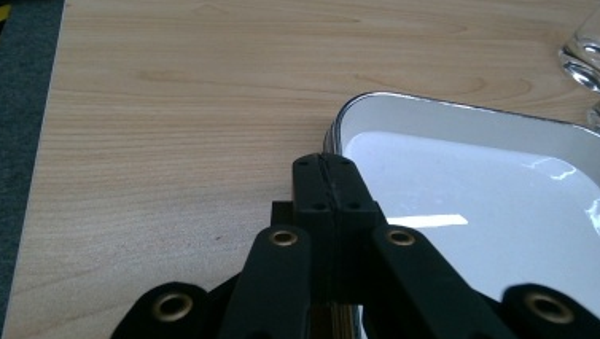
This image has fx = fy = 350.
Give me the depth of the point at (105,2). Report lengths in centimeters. 18.5
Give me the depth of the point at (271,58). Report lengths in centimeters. 19.4
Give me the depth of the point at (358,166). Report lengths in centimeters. 16.6
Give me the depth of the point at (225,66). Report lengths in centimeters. 18.1
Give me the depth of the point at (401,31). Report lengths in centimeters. 24.9
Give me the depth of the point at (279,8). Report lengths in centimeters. 22.5
